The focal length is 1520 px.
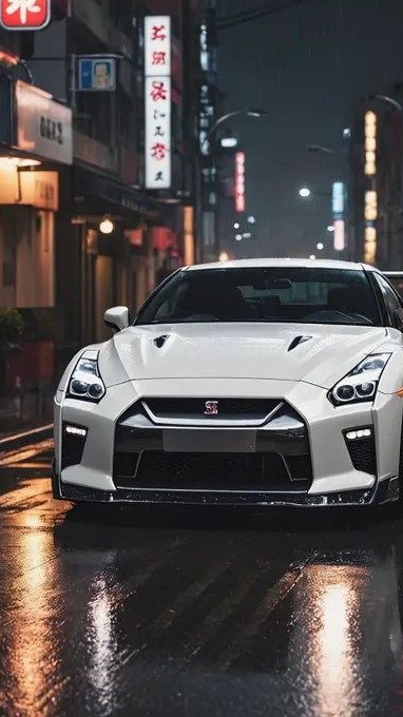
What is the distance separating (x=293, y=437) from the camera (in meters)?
7.88

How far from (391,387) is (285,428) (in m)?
0.79

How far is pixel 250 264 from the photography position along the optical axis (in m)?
10.1

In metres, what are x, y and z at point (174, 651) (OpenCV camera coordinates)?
(-0.10, 1.07, 5.55)

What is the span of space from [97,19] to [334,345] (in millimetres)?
31107

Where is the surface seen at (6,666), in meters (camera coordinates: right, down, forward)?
(-0.69, 1.09, 5.35)

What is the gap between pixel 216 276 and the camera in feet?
32.8

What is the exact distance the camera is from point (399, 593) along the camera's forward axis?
6.74 metres

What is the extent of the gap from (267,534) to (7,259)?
21389mm

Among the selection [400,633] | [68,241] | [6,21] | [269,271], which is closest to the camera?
[400,633]

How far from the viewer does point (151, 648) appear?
18.3ft

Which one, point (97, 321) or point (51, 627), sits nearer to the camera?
point (51, 627)

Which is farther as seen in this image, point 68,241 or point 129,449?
point 68,241

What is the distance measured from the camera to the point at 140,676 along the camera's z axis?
5.18m

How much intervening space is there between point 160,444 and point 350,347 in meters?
1.32

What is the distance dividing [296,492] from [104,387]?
120 cm

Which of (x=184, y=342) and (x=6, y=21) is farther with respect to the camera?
(x=6, y=21)

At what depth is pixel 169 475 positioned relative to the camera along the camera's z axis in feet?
26.4

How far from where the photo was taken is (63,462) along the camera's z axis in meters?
8.36

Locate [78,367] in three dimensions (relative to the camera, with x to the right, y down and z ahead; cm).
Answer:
(-70, 5, 860)

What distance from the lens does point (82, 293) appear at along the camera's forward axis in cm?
3810

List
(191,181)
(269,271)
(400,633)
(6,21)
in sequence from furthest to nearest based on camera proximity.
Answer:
(191,181), (6,21), (269,271), (400,633)

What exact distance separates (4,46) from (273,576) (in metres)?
23.0
